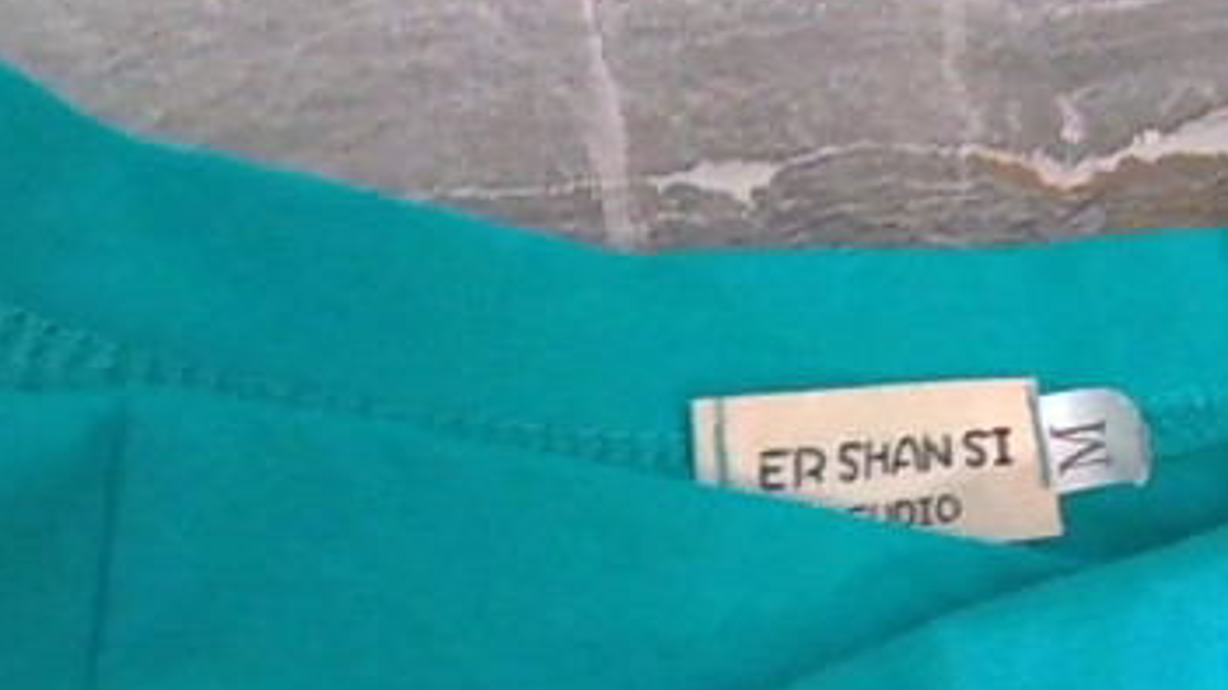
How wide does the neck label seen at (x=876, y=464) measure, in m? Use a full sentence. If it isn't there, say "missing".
The neck label seen at (x=876, y=464) is roughly 0.014 m across.
